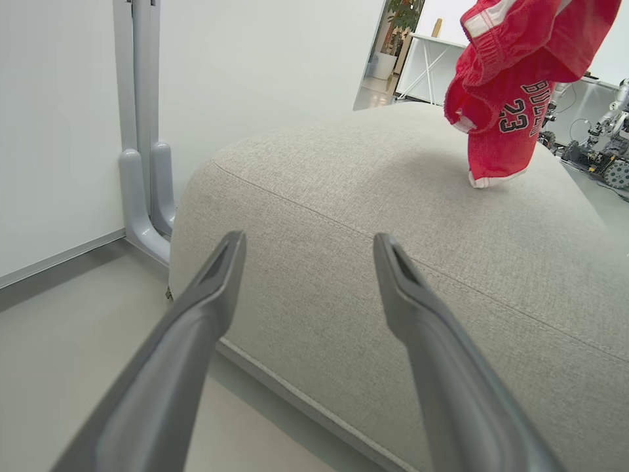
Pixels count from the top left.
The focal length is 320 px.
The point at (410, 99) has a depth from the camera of 383cm.
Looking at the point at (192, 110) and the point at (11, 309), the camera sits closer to the point at (11, 309).
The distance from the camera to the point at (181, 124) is 63cm.
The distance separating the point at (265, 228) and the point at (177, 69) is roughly 42cm.
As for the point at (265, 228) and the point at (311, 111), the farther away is the point at (311, 111).
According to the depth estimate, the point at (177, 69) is 56cm from the camera.
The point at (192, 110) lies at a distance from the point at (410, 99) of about 375cm.
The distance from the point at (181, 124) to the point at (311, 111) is 54cm.
